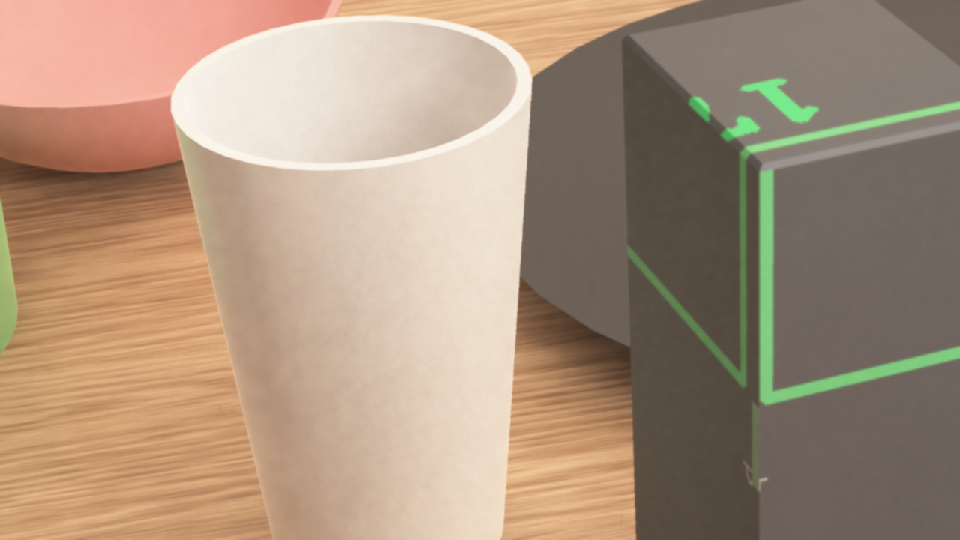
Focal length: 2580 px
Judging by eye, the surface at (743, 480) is 0.37 metres from the camera.
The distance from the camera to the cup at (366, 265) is 0.53 metres.
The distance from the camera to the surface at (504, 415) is 0.58 metres.
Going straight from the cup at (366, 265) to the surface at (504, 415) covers 0.07 metres.
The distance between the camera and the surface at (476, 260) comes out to 0.55 metres.
